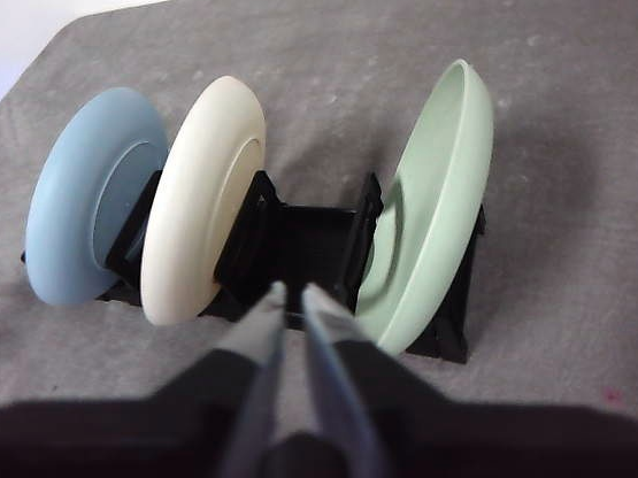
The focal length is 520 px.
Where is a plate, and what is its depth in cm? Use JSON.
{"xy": [104, 159], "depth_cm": 40.6}
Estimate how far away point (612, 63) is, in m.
0.456
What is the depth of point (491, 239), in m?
0.406
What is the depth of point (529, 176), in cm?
42.5
